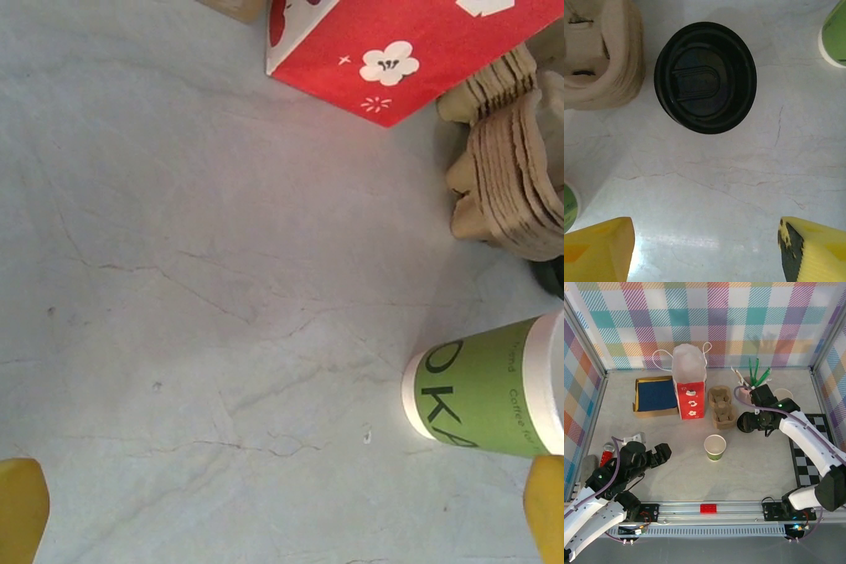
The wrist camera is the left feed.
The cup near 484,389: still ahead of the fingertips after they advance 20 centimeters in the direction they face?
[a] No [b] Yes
a
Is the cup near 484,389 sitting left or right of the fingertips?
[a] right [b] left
a
